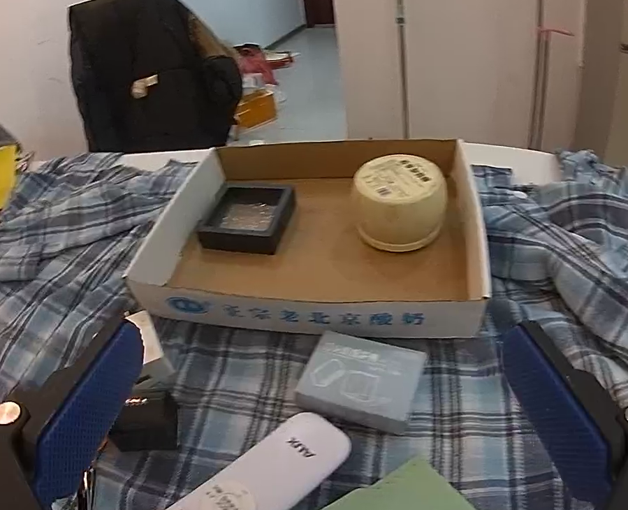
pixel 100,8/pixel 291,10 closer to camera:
Pixel 100,8
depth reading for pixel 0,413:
7 centimeters
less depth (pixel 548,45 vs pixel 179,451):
Pixel 179,451
